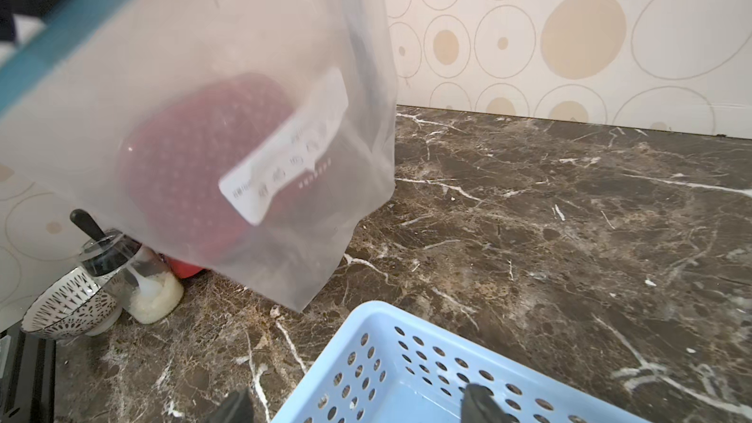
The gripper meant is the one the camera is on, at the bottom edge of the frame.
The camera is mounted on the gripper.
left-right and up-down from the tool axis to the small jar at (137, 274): Left 26.5 centimeters, down 13.6 centimeters.
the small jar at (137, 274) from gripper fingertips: 39.0 centimeters.
